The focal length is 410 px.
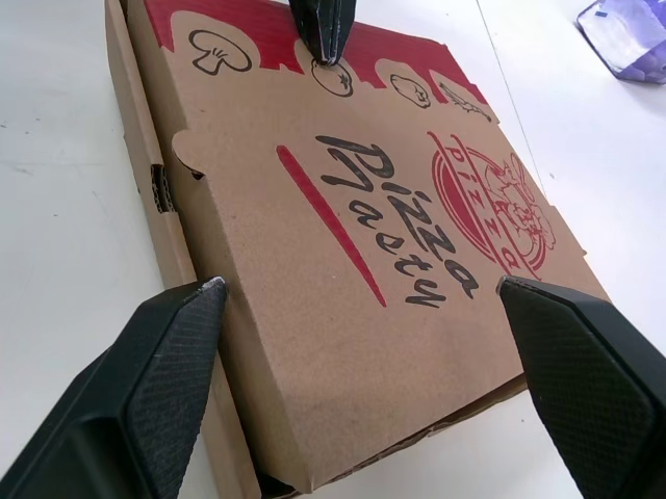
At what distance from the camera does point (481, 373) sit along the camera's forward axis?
0.402ft

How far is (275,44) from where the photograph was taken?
0.513 feet

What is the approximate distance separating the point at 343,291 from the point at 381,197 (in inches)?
1.79

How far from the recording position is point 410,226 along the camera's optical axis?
5.62 inches

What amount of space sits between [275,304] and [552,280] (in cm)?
13.5

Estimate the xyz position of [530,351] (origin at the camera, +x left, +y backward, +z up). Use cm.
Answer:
(-4.3, -8.9, -2.2)

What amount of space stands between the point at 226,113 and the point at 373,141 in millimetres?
61

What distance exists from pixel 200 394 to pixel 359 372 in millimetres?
38

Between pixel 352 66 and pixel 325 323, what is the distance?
0.130 m

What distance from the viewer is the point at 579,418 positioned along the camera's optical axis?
0.072 m

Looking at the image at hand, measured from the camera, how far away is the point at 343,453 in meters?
0.089

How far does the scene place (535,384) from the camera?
8.7 cm

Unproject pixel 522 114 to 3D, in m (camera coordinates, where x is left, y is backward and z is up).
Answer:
(-0.169, -0.364, 0.121)

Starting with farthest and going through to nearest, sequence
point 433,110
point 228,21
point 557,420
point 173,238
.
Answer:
1. point 433,110
2. point 228,21
3. point 173,238
4. point 557,420

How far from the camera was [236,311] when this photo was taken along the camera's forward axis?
9.7cm

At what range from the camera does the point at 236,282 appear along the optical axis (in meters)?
0.097

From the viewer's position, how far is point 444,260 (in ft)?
0.471

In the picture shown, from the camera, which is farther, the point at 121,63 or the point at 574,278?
the point at 574,278

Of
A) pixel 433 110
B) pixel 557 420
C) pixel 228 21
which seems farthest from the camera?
pixel 433 110

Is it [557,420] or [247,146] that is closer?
[557,420]

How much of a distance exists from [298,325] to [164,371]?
37 millimetres

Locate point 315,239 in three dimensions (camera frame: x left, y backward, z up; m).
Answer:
(0.005, -0.114, 0.003)

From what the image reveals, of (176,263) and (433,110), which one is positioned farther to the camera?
(433,110)
